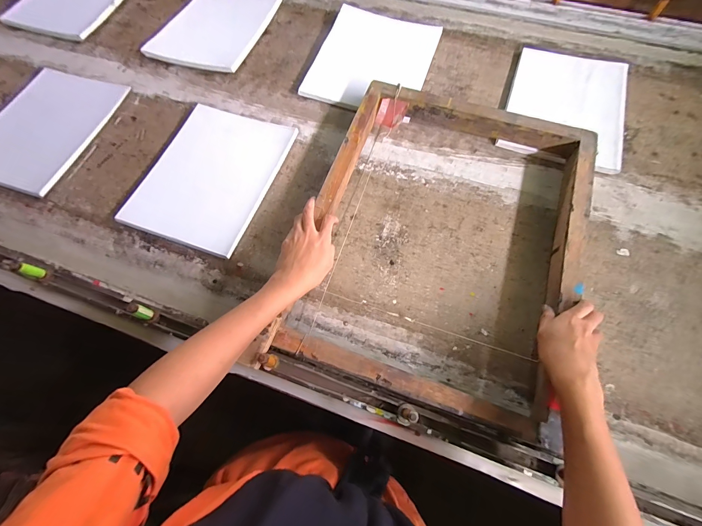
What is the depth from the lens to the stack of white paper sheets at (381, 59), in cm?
66.6
